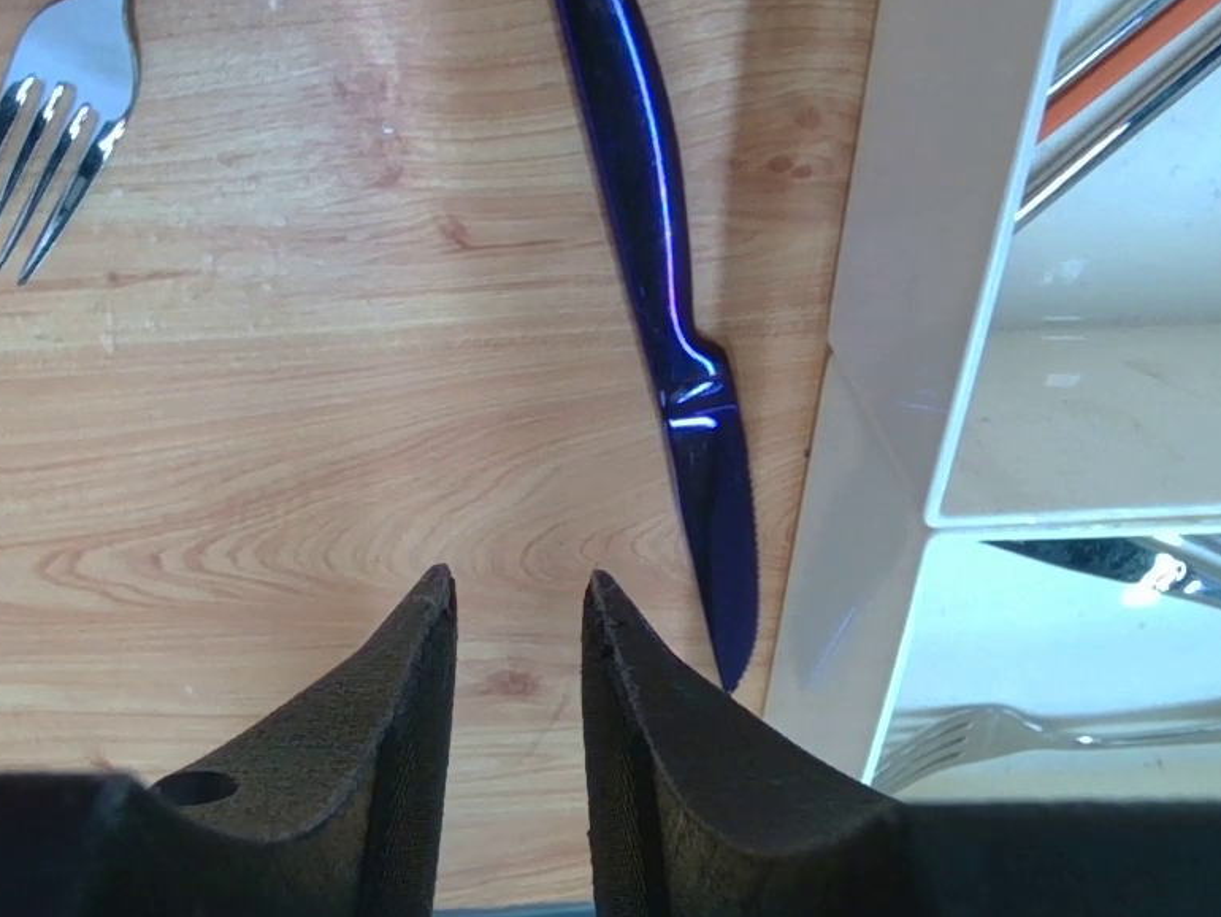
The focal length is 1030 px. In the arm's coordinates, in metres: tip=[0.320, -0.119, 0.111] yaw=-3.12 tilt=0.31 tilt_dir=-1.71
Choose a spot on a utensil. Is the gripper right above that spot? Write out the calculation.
Utensil: at (625, 105)
Going straight down, the gripper lands at: (500, 303)
Offset right in the picture ≈ 0.024 m
Offset up in the picture ≈ 0.046 m
Picture right, in the arm's axes = (cos(yaw), sin(yaw)) = (cos(-3.12), sin(-3.12)) = (-1.000, -0.022)
Picture up, in the arm's axes = (-sin(yaw), cos(yaw)) = (0.022, -1.000)
Move = offset right × picture right + offset up × picture up = 0.024 × (-1.000, -0.022) + 0.046 × (0.022, -1.000) = (-0.023, -0.047) m
Goal = tip + move = (0.320, -0.119) + (-0.023, -0.047) = (0.297, -0.166) m
Length of the move = √((-0.023)² + (-0.047)²) = 0.052 m
Lined up (within 0.02 m)? 0.052 ≥ 0.02, so no
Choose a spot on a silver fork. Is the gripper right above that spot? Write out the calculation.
Silver fork: at (75, 69)
Going straight down, the gripper lands at: (500, 303)
Offset right in the picture ≈ -0.084 m
Offset up in the picture ≈ 0.053 m
Picture right, in the arm's axes = (cos(yaw), sin(yaw)) = (cos(-3.12), sin(-3.12)) = (-1.000, -0.022)
Picture up, in the arm's axes = (-sin(yaw), cos(yaw)) = (0.022, -1.000)
Move = offset right × picture right + offset up × picture up = -0.084 × (-1.000, -0.022) + 0.053 × (0.022, -1.000) = (0.085, -0.051) m
Goal = tip + move = (0.320, -0.119) + (0.085, -0.051) = (0.405, -0.170) m
Length of the move = √(0.085² + (-0.051)²) = 0.099 m
Lined up (within 0.02 m)? 0.099 ≥ 0.02, so no
